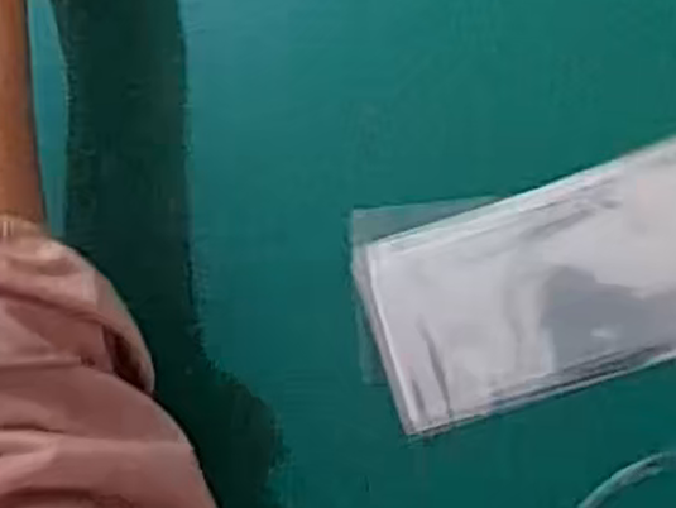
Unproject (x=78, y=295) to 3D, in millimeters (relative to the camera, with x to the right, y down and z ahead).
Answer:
(-86, 14, 351)

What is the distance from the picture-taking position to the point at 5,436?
0.326 m

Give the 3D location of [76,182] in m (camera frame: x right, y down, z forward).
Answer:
(-0.113, -0.032, 0.455)

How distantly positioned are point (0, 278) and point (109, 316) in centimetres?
4.3

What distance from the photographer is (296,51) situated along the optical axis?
44.1cm

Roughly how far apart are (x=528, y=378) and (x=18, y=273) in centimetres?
19.1

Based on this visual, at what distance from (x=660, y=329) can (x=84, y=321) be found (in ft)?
0.700

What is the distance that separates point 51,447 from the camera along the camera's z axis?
0.327m

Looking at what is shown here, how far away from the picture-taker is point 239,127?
43.9 cm

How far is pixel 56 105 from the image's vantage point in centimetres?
44.3

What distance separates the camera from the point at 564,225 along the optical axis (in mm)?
392

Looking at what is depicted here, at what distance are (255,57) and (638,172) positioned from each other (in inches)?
6.77

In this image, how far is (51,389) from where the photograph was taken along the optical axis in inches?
13.13

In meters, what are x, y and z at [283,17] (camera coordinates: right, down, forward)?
(-0.023, -0.104, 0.440)

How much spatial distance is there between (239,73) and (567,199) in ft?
0.499

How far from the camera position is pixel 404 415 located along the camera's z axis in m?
0.394

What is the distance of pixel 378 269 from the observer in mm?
399

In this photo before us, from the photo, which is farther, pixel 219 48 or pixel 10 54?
pixel 219 48

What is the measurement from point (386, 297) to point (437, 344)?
28mm
